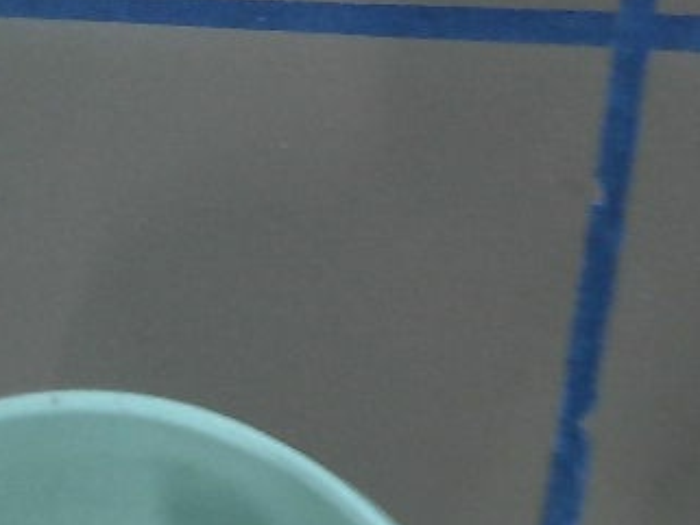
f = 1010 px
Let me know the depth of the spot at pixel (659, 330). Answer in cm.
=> 23.7 centimetres.
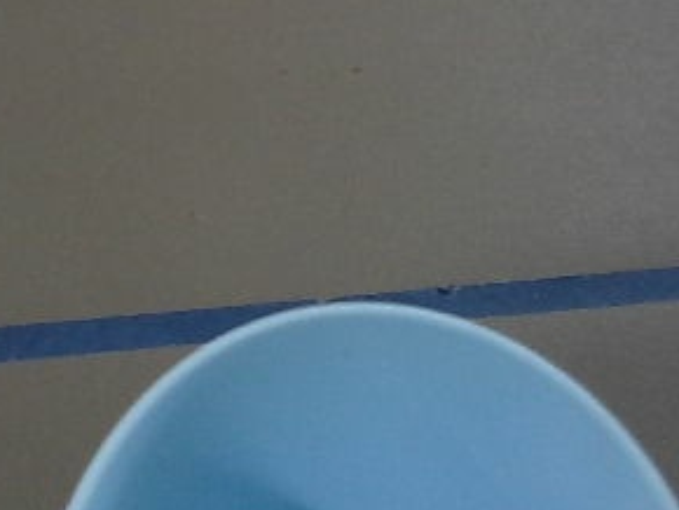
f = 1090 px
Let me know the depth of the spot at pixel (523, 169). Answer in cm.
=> 30.1 centimetres.
